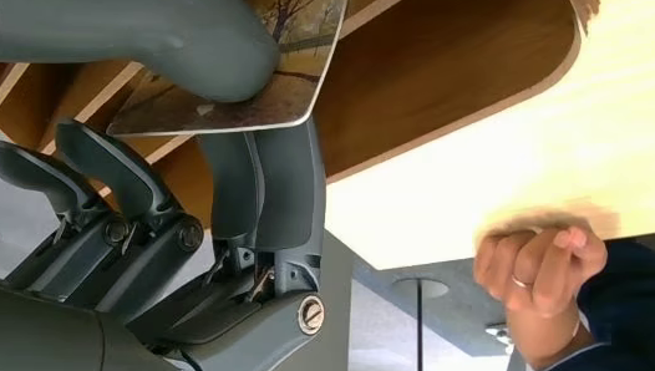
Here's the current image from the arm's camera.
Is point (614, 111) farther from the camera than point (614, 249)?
no

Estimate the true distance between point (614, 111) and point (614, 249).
About 437 mm apart.

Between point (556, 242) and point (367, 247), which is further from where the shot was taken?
Point (367, 247) is farther.

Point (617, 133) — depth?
Close to 322 mm.

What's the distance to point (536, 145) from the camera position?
That's 335 mm.

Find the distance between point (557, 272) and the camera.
It's 383 mm away.

